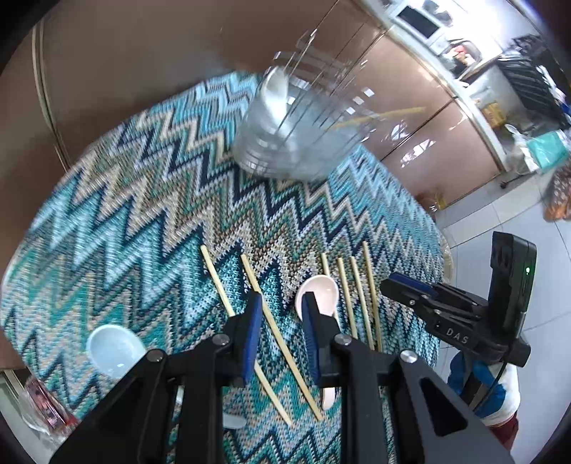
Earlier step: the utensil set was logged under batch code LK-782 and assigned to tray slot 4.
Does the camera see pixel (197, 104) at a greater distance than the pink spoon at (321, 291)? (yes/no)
Yes.
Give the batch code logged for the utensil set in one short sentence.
The utensil set's batch code is LK-782.
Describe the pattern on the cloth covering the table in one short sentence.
It has a zigzag chevron pattern in blue, teal, white and dark tones.
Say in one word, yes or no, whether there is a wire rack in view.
Yes
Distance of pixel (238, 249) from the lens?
The depth at pixel (238, 249) is 0.219 meters.
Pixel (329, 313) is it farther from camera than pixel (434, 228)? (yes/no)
No.
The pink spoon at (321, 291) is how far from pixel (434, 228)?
The real-world distance between pixel (434, 228) and the pink spoon at (321, 291) is approximately 0.410 meters.
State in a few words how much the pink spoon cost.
Can't tell from the photo.
